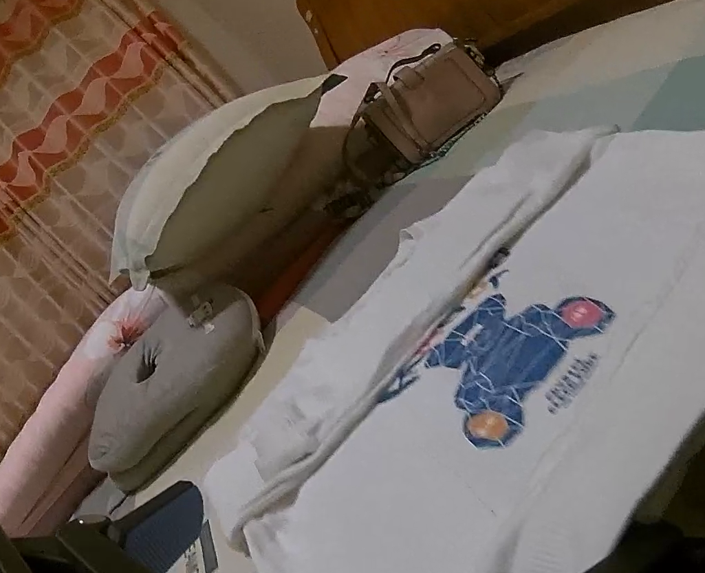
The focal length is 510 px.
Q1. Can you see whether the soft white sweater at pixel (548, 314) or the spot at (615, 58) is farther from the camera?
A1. the spot at (615, 58)

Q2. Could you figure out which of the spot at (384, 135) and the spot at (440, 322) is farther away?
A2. the spot at (384, 135)

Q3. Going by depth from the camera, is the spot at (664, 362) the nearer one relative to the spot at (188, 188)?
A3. yes

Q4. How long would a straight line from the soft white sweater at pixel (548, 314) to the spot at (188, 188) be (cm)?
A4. 53.9 cm

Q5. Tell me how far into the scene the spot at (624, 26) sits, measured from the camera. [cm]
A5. 63.6 cm

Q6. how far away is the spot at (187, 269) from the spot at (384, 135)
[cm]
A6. 38.6 cm

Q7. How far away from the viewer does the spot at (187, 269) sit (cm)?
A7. 81.6 cm

